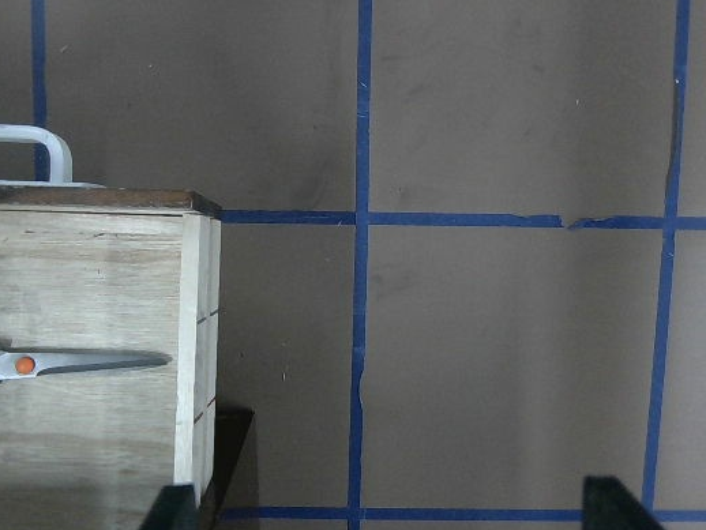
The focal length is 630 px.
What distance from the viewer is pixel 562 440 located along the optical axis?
1.680 ft

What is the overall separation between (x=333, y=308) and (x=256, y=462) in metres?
0.139

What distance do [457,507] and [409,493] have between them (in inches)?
1.60

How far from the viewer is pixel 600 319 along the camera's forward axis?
0.502 meters

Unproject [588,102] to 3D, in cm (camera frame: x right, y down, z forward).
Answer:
(17.7, -12.2, 48.1)

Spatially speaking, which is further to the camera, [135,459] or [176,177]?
[176,177]

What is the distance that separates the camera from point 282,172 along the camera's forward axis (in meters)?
0.479

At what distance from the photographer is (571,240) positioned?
0.493m

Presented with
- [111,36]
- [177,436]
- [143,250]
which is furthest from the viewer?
[111,36]

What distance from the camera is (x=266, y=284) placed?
48.9 cm

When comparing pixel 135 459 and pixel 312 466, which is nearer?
pixel 135 459

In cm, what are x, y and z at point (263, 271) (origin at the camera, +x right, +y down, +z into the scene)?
(-6.9, 0.5, 48.7)

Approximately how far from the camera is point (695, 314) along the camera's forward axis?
0.504 m

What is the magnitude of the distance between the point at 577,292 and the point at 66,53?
0.428m

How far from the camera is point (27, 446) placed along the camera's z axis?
367 mm

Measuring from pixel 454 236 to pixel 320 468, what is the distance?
8.38 inches

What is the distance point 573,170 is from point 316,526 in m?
0.347

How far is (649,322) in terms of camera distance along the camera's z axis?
19.82 inches

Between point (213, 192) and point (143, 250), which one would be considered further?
point (213, 192)

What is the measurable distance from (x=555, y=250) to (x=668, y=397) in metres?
0.152

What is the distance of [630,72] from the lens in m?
0.480

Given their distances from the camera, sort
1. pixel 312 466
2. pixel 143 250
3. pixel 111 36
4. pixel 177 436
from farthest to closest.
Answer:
1. pixel 312 466
2. pixel 111 36
3. pixel 143 250
4. pixel 177 436

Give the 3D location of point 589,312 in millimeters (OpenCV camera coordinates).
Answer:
(185, 37, 501)
